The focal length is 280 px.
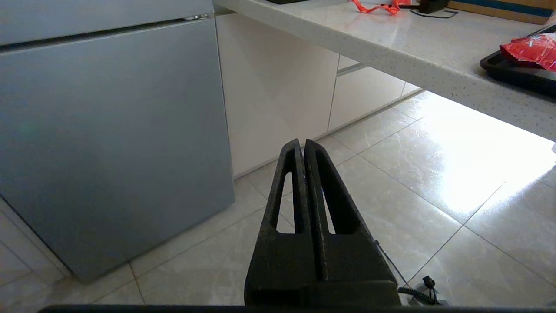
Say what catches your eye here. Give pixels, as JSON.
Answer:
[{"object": "black tray", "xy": [512, 71]}]

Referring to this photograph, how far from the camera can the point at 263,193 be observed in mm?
1192
